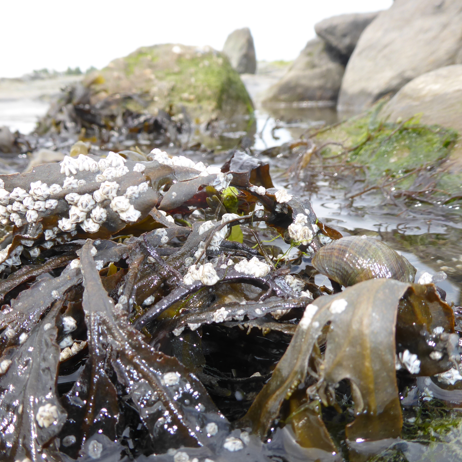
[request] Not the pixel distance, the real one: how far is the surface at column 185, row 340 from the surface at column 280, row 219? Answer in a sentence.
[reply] The segment joining the surface at column 185, row 340 and the surface at column 280, row 219 has a length of 6.4 inches.
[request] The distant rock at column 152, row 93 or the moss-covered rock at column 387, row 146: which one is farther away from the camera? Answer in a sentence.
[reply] As for the distant rock at column 152, row 93 and the moss-covered rock at column 387, row 146, the farther away is the distant rock.
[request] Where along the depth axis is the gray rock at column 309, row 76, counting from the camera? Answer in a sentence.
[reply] The gray rock at column 309, row 76 lies at roughly 103.8 inches from the camera.
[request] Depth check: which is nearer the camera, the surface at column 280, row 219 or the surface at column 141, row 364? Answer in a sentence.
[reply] Of the surface at column 141, row 364 and the surface at column 280, row 219, the one nearer the lens is the surface at column 141, row 364.
